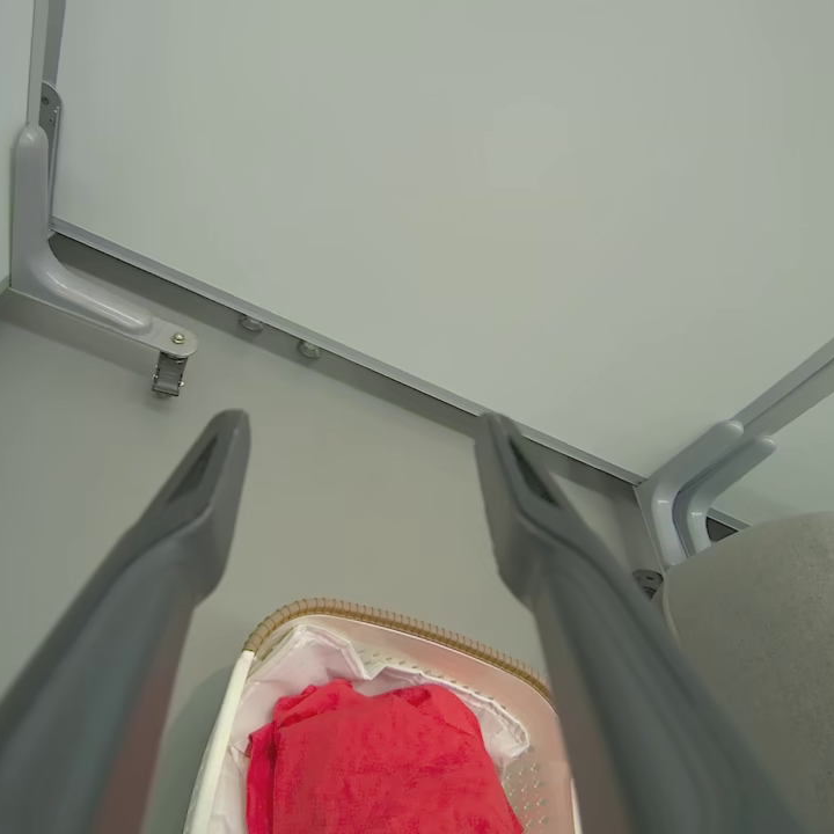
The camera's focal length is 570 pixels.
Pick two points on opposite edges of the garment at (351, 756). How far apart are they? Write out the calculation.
Actual span ~ 17.6 cm
Edges: (251, 756), (488, 756)
Apparent span = 488 - 251 = 237 px
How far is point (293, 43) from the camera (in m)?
0.54
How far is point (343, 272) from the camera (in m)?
0.70
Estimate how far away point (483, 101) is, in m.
0.56
